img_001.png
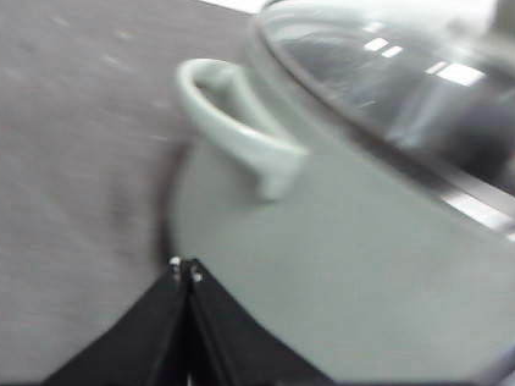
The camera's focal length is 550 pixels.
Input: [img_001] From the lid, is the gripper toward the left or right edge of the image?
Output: left
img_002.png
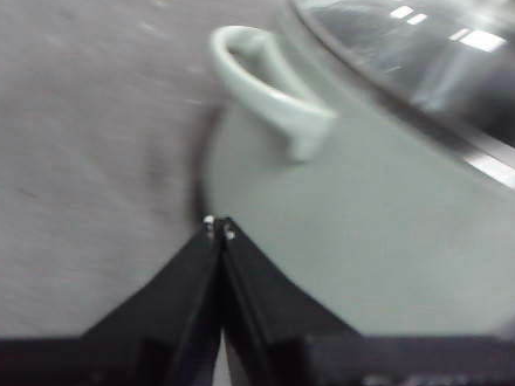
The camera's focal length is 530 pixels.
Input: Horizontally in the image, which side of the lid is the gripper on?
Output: left
